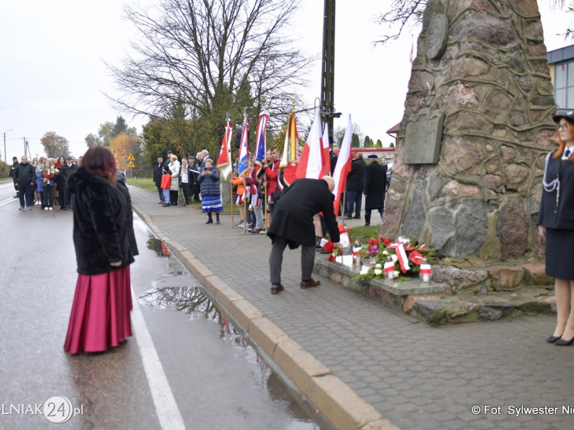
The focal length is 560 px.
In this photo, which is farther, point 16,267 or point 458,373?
point 16,267

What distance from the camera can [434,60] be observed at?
744 cm

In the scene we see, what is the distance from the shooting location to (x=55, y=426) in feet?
12.8

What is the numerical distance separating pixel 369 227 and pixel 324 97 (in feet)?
13.8

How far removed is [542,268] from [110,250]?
16.5ft

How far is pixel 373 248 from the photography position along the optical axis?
7.76 metres

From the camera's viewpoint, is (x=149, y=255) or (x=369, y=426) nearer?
(x=369, y=426)

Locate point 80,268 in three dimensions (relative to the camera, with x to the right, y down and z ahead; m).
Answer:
(-1.97, 0.51, 5.43)

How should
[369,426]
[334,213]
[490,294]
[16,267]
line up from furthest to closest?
[16,267] → [334,213] → [490,294] → [369,426]

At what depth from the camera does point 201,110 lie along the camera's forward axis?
2645 centimetres

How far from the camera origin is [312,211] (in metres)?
7.51

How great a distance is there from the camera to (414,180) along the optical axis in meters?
7.71

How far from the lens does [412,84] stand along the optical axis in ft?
26.0

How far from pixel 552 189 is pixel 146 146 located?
130 feet

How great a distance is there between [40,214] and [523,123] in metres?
17.9

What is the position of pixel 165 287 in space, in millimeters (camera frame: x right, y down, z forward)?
(-1834, 1104, 8566)

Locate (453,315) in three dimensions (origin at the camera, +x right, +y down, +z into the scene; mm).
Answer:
(1774, 1072, 5955)

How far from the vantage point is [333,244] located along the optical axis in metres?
8.43

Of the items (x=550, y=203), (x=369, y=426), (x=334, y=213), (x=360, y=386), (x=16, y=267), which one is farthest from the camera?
(x=16, y=267)

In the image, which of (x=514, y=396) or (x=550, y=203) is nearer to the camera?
(x=514, y=396)

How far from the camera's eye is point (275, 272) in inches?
297

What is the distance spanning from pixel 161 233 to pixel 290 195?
7.87 meters

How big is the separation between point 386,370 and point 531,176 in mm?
3812
